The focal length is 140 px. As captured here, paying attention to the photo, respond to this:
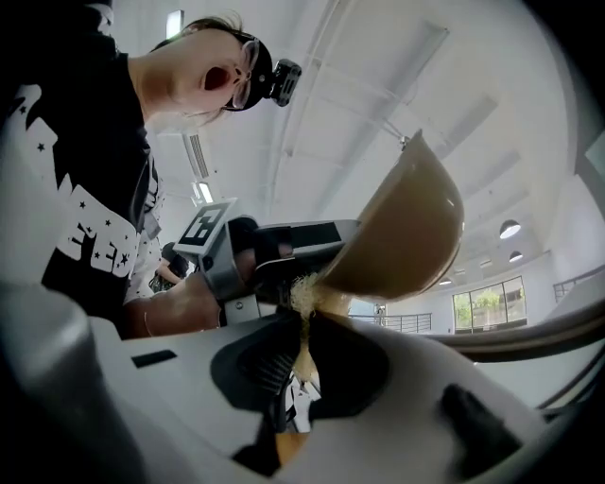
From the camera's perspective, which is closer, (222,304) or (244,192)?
(222,304)

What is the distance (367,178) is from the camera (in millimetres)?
2981

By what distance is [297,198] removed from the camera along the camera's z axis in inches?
148.66

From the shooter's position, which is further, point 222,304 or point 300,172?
point 300,172

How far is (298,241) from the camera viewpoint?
4.94 inches

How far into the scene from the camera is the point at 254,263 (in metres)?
0.125

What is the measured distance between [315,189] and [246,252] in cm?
359.5

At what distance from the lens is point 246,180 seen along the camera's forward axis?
310.3 centimetres

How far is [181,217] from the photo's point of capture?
3852 millimetres

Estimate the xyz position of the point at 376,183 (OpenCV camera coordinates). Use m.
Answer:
(1.699, -1.390, 3.094)

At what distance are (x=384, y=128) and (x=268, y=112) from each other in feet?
5.661

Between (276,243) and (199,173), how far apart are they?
2940 mm

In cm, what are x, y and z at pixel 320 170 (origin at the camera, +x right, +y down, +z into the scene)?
(32.9, -155.7, 293.0)

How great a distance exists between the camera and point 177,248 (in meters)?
0.128

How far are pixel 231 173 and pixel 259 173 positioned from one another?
2.298ft

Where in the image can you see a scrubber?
(302, 299)

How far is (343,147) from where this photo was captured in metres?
2.392

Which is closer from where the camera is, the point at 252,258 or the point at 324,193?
the point at 252,258
